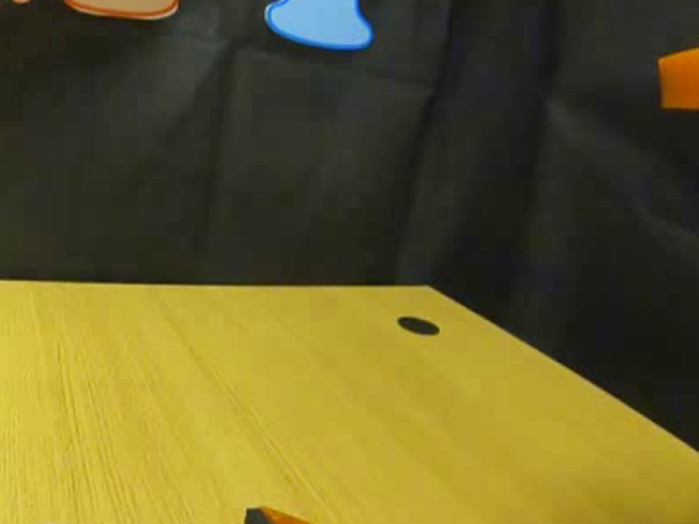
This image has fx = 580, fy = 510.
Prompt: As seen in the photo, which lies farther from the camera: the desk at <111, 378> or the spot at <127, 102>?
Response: the spot at <127, 102>

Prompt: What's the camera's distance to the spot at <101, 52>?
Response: 49.7 centimetres

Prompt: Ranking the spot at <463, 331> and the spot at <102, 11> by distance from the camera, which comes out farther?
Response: the spot at <463, 331>

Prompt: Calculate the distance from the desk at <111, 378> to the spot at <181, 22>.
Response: 41.4 centimetres

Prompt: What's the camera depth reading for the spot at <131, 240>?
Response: 59.5 centimetres

